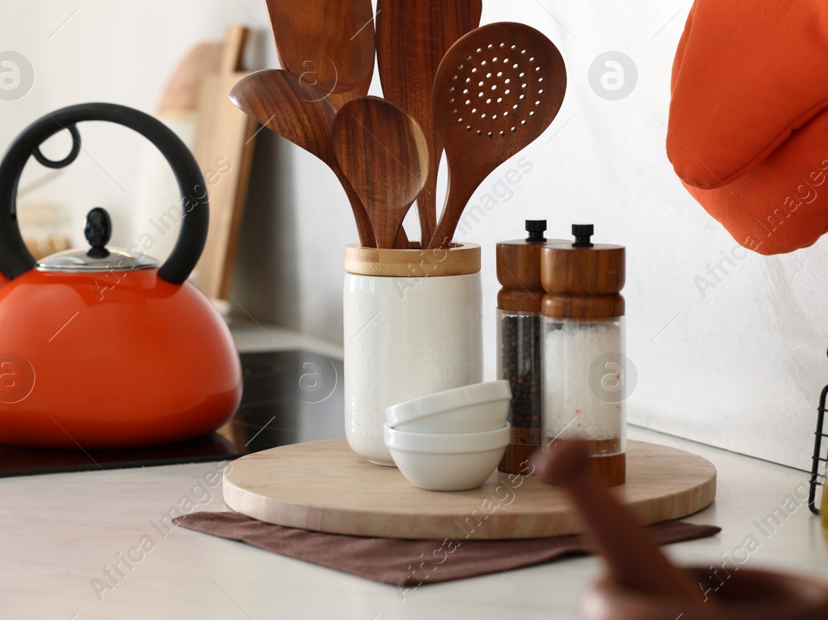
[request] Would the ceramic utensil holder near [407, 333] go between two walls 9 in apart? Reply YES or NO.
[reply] YES
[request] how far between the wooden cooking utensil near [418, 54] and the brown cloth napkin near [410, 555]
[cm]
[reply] It's about 36.0 cm.
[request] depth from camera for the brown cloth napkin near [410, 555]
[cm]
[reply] Estimated at 105.4 cm.
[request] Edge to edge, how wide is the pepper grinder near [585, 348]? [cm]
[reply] Roughly 5.0 cm.
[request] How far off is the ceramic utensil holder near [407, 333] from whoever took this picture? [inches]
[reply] The ceramic utensil holder near [407, 333] sits about 46.3 in away.
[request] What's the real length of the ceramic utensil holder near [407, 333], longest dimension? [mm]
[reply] Looks like 152 mm.
